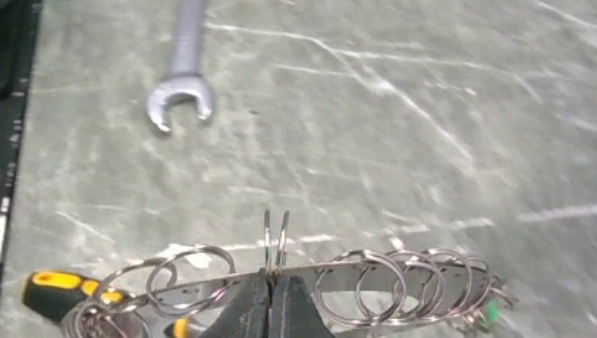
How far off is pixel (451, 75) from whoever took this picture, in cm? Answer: Estimated at 45.9 cm.
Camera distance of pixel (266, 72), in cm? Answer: Maybe 47.4 cm.
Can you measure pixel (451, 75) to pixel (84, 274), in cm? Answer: 28.5 cm
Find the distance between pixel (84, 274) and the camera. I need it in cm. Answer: I'd say 40.4 cm.
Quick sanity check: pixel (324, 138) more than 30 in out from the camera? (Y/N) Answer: N
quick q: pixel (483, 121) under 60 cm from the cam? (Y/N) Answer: Y
